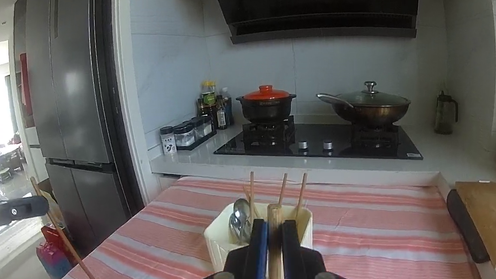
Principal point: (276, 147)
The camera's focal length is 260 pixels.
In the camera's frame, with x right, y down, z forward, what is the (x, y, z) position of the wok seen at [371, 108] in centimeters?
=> (33.7, -16.3, 85.0)
